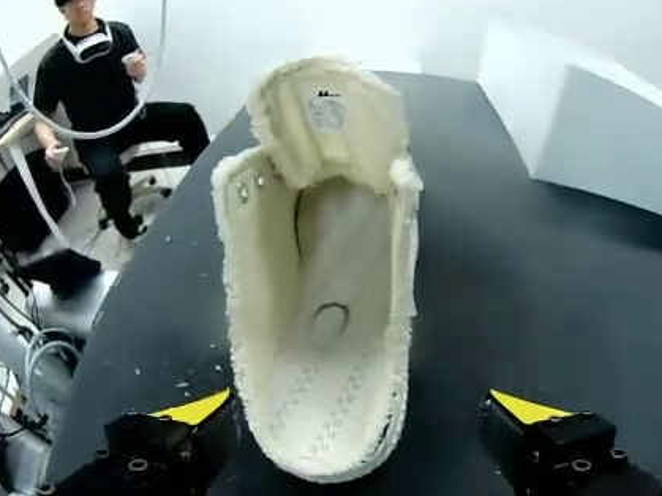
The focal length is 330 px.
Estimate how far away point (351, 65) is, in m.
0.139
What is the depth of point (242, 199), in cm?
14.8
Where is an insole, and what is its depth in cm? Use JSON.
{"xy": [332, 364], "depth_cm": 17.8}
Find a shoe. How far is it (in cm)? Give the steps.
Pixel: (342, 411)
Opposite edges: (225, 281), (414, 260)
Apparent size = sqrt((414 - 225)^2 + (281 - 260)^2) = 190 px
Real size ≈ 8.3 cm
Depth = focal length * real size / apparent size = 330 * 8.3 / 190 = 14.4 cm
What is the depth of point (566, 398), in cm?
17.7
